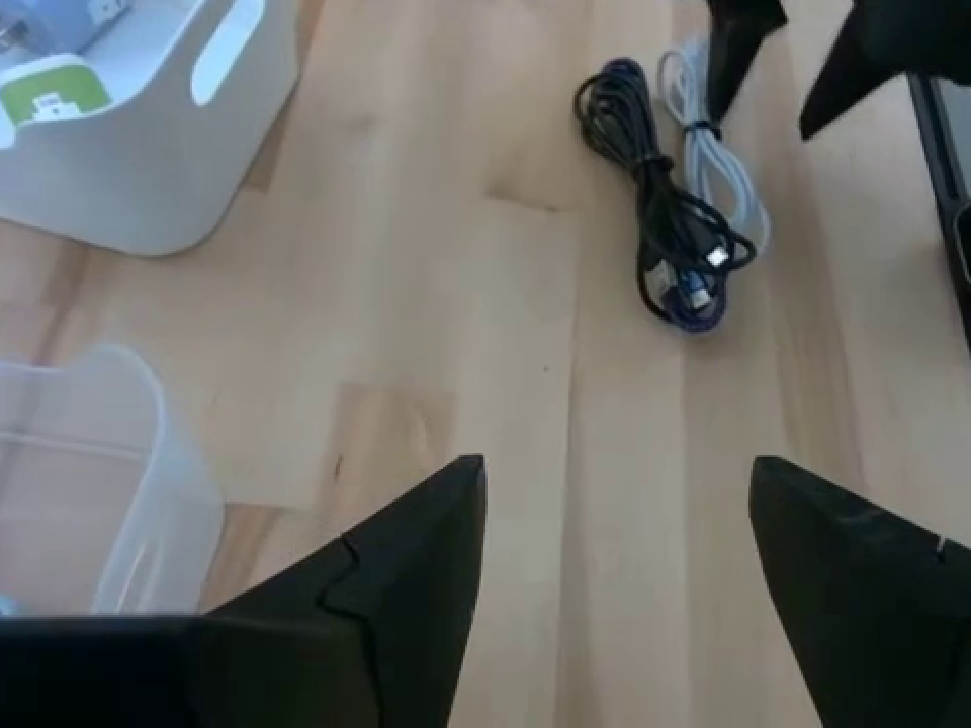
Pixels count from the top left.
Decreasing the gripper's distance from the white plug-in charger @ (67, 31) requires a lateral move to the left.
With respect to the white bin @ (67, 504), the fingertips show up on the right side of the frame.
Vertical direction of the white bin @ (67, 504) from the white plug-in charger @ (67, 31) in the frame: down
